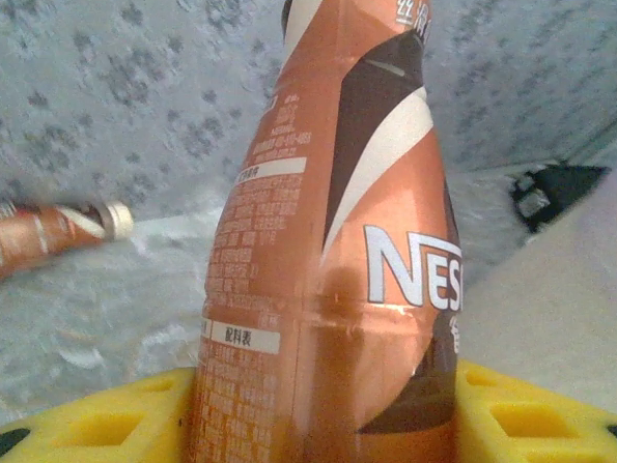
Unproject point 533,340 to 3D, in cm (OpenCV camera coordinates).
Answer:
(17.4, 8.4, 31.3)

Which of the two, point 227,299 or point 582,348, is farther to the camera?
point 582,348

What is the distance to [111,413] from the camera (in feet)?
0.23

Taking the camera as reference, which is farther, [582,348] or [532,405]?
[582,348]

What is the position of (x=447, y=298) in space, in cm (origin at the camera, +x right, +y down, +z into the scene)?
(2.5, 1.2, 7.2)

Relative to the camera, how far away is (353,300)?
0.06 meters

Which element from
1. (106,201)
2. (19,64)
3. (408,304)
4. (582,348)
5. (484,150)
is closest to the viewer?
(408,304)

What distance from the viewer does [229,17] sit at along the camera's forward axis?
26.8cm

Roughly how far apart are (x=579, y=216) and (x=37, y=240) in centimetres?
41.6

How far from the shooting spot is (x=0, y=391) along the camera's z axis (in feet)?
0.96

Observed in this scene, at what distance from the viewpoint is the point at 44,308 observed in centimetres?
33.3

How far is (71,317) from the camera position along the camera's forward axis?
33.6 centimetres

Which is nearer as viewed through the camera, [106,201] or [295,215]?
[295,215]

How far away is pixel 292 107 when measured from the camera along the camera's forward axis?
81 millimetres

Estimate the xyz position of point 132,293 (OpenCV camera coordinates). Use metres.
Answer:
(-0.158, 0.056, 0.363)

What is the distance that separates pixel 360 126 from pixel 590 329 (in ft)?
0.90

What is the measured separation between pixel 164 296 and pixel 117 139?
0.14 meters

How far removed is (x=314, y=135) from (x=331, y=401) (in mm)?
46

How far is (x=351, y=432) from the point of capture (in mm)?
61

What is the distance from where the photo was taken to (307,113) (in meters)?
0.08

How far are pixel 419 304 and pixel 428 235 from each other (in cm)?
1.3

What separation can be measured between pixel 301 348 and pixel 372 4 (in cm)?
7.2

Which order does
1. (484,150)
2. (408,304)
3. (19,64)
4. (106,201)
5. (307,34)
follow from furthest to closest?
(484,150) > (106,201) > (19,64) > (307,34) > (408,304)
